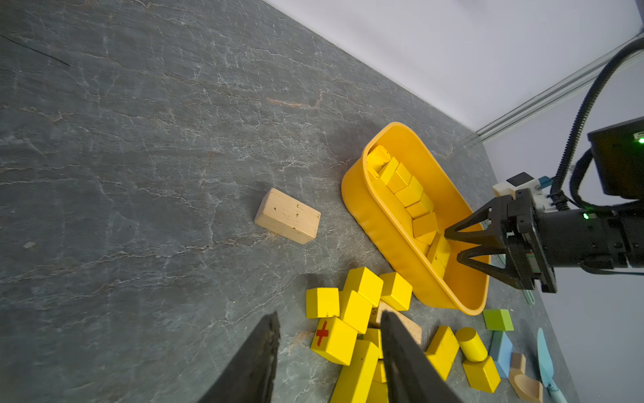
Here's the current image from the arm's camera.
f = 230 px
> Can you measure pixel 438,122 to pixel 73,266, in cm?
Best guess: 67.8 cm.
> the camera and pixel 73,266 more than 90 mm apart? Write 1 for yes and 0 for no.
1
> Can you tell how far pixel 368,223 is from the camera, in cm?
The depth is 28.6 cm.
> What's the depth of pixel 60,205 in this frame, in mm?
Somewhere near 163 mm.
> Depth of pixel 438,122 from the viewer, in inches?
23.2 in or so.
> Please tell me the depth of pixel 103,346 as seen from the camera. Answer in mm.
Close to 150 mm.
